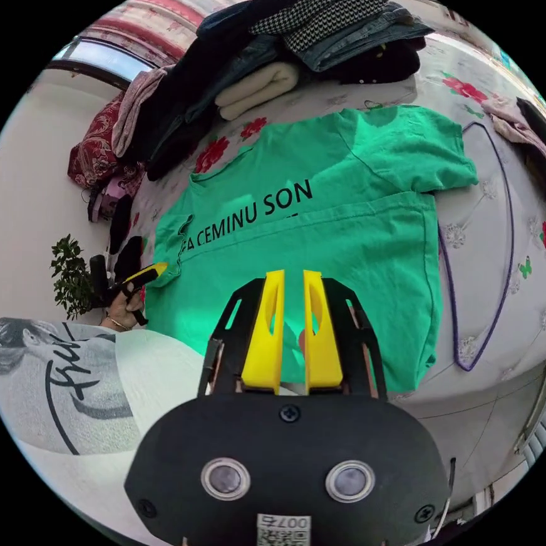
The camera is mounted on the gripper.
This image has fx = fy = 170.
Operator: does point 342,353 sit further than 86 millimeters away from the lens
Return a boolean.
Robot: false
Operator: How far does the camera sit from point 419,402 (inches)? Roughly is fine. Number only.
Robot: 5
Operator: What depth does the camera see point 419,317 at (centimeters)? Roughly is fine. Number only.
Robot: 14
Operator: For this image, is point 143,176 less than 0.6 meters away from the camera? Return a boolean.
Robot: false
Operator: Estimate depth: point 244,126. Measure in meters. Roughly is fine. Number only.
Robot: 0.37
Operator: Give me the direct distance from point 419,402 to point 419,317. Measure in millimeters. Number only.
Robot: 116
